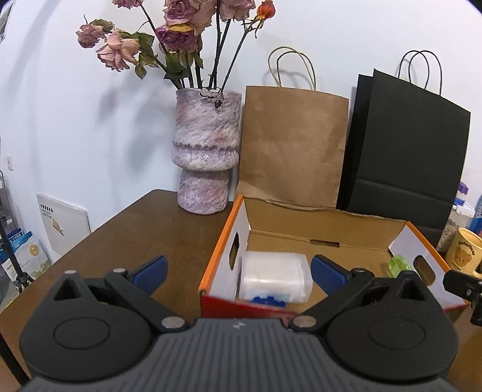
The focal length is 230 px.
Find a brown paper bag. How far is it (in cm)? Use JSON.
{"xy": [293, 136], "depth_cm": 39.9}
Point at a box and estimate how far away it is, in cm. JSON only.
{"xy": [354, 240], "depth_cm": 37.4}
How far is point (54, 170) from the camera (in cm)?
66.5
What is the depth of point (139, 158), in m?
0.561
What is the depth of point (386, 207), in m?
0.354
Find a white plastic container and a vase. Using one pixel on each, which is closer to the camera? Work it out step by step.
White plastic container: at (278, 275), depth ≈ 24.5 cm
Vase: at (206, 132), depth ≈ 36.9 cm
Comparison: 24.5 < 36.9
Answer: white plastic container
